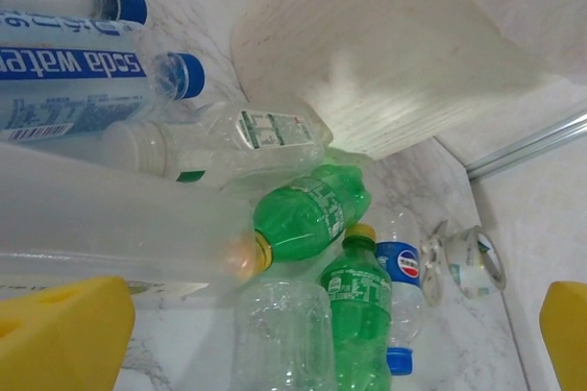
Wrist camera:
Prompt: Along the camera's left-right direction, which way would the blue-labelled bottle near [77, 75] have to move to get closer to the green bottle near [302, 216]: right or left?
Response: Right

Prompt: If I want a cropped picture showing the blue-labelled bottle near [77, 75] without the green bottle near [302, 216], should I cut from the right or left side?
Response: Right

